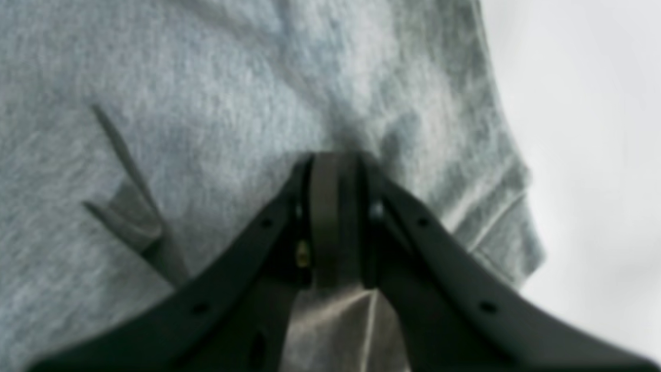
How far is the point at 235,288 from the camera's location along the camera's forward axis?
6.3cm

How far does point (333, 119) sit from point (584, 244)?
98mm

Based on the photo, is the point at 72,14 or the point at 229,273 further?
the point at 72,14

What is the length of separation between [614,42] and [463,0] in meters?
0.056

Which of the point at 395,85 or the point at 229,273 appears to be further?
the point at 395,85

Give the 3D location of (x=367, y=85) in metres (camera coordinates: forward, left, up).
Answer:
(0.120, -0.014, 0.037)

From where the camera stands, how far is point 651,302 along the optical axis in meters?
0.103

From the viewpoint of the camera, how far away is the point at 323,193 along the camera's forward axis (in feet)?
0.311

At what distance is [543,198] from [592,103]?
38mm

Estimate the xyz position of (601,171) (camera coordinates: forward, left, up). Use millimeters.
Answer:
(108, -95, 5)

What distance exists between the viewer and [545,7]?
11.3 cm

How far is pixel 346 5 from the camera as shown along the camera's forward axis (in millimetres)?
120

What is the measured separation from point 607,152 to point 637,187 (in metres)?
0.016

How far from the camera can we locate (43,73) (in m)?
0.132

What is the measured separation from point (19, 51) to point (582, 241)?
221 millimetres

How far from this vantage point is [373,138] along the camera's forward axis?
0.114 metres

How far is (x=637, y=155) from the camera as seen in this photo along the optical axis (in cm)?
10.7

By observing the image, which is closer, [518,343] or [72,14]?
[518,343]

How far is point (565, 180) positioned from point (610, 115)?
28mm

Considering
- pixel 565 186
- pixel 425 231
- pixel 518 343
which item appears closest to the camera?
pixel 518 343

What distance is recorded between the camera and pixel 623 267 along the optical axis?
0.344 ft

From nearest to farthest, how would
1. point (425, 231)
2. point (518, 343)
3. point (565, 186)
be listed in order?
point (518, 343)
point (425, 231)
point (565, 186)

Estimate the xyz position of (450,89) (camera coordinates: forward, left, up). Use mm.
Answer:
(115, -44, 35)
